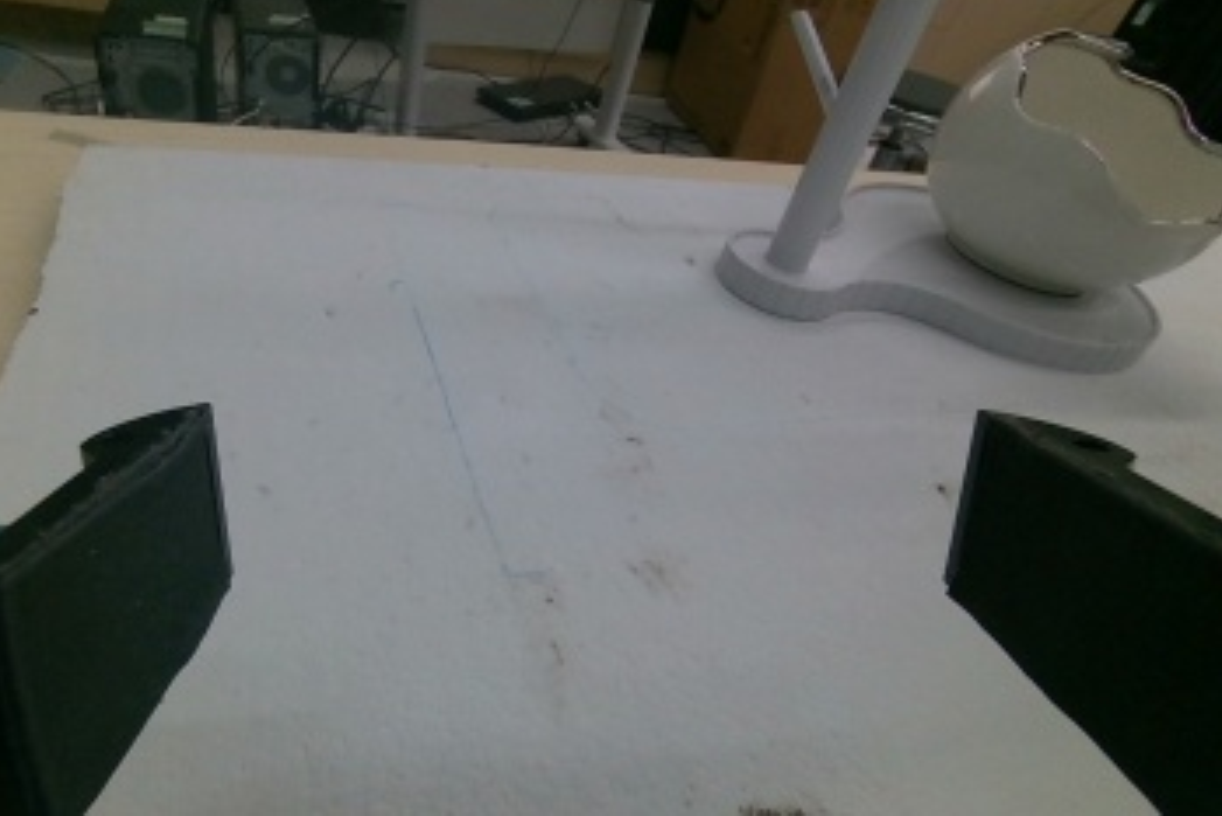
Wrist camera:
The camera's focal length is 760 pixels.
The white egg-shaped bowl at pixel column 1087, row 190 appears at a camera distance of 33.4cm.
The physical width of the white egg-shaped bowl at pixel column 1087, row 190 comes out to 12.5cm.
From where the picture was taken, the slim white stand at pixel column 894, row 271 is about 36.9cm away.
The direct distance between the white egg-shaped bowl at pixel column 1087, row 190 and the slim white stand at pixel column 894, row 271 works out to 8.3cm.
